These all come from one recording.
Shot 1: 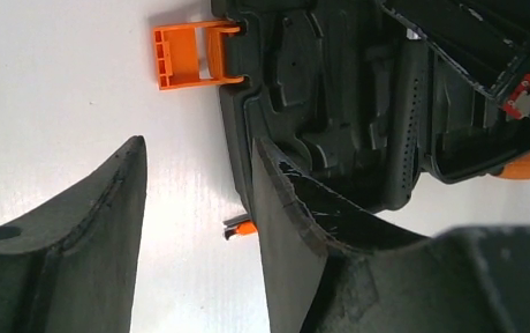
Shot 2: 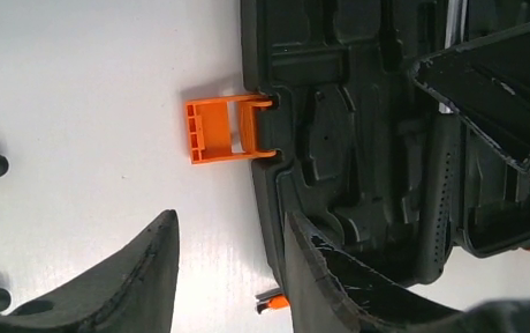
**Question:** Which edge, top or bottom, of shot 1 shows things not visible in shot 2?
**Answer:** bottom

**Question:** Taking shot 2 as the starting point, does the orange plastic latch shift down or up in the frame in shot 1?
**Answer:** up

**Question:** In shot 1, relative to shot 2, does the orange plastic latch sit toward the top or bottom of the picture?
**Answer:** top

